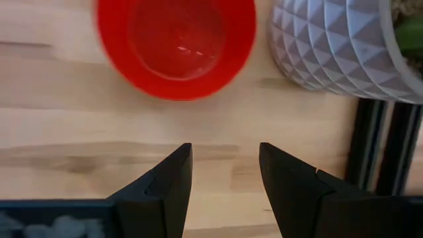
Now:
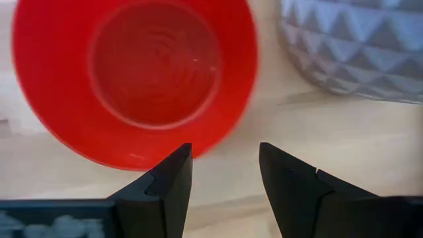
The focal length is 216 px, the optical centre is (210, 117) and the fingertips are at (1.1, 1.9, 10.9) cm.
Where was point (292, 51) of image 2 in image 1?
[274, 47]
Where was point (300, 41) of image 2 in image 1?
[280, 40]
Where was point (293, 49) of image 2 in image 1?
[275, 45]
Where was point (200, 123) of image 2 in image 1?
[194, 83]
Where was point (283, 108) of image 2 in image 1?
[257, 85]
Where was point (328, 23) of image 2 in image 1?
[299, 31]
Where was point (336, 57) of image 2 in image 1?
[300, 55]
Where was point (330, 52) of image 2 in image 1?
[297, 51]
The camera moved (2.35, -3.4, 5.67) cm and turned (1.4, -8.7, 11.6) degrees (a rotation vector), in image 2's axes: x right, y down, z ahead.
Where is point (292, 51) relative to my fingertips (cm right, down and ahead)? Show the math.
Match in image 1: (274, 47)
Lens distortion: small
Without the rotation = (274, 47) rotated by (-1.4, 8.7, -11.6) degrees = (295, 34)
Shift in y = 34 − 51 = -17 px
Pixels from centre = 34 − 117 = -83 px
Depth = (focal length × move down − pixels from centre × move ahead) / shift = (216 × (-3.4) − (-83) × 5.67) / (-17) = (-734.4 − (-470.61)) / (-17) = -263.79 / (-17) = 15.5 cm
Right of the camera = (x − centre x) × depth / focal length = (292 − 210) × 15.5 / 216 = 5.9 cm
Down from the camera = (y − centre y) × depth / focal length = (51 − 117) × 15.5 / 216 = -4.7 cm
Offset = (right, down, depth) − fingertips = (5.9, -4.7, 15.5) − (1.1, 1.9, 10.9) = (4.8, -6.6, 4.6) cm
Would closing now pinch that exact spot? no
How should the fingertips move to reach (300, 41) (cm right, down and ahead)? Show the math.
Match in image 1: (280, 40)
Lens distortion: small
Without the rotation = (280, 40) rotated by (-1.4, 8.7, -11.6) degrees = (300, 25)
Shift in y = 25 − 41 = -16 px
Pixels from centre = 25 − 117 = -92 px
Depth = (focal length × move down − pixels from centre × move ahead) / shift = (216 × (-3.4) − (-92) × 5.67) / (-16) = (-734.4 − (-521.64)) / (-16) = -212.76 / (-16) = 13.3 cm
Right of the camera = (x − centre x) × depth / focal length = (300 − 210) × 13.3 / 216 = 5.5 cm
Down from the camera = (y − centre y) × depth / focal length = (41 − 117) × 13.3 / 216 = -4.7 cm
Offset = (right, down, depth) − fingertips = (5.5, -4.7, 13.3) − (1.1, 1.9, 10.9) = (4.4, -6.6, 2.4) cm
Would closing now pinch that exact spot? no
